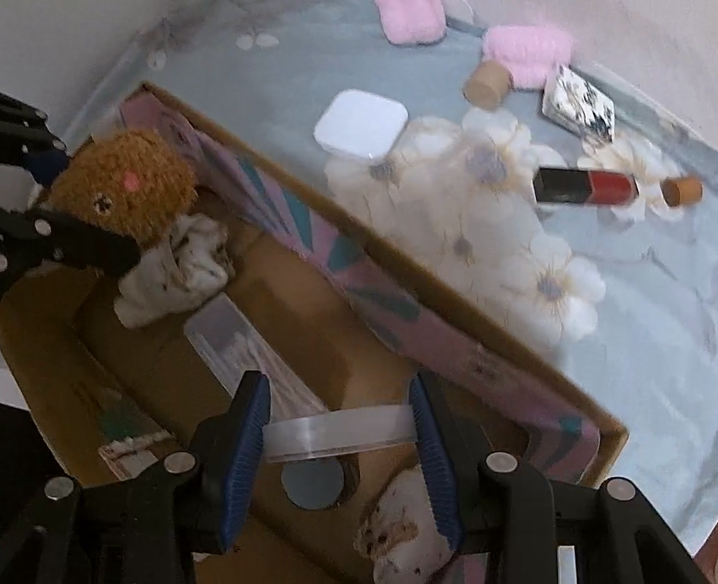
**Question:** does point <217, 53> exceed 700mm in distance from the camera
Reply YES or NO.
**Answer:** NO

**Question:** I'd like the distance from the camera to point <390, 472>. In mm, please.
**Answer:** approx. 214mm

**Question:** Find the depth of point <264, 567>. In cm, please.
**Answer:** approx. 16.5cm

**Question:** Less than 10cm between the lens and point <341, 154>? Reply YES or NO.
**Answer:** NO

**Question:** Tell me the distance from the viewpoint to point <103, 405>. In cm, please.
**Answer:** approx. 19.2cm

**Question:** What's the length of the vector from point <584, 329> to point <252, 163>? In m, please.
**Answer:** approx. 0.216m

